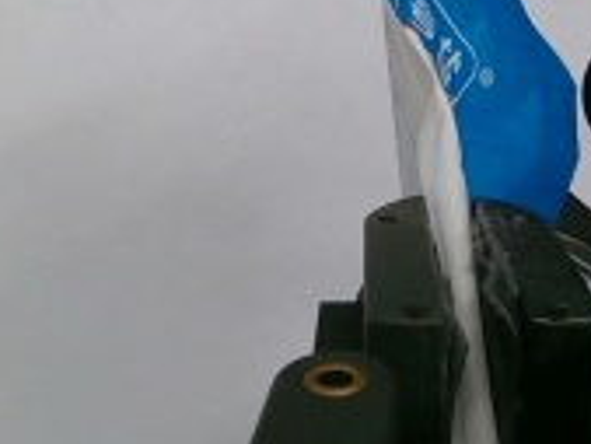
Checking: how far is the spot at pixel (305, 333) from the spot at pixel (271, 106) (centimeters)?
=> 9.6 centimeters
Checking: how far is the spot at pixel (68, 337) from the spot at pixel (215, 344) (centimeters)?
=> 4.3 centimeters
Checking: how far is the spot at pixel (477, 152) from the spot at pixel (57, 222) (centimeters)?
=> 16.4 centimeters
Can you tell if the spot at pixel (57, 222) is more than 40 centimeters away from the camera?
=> no
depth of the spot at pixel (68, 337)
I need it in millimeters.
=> 234 millimeters
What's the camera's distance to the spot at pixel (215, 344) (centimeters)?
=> 23.9 centimeters
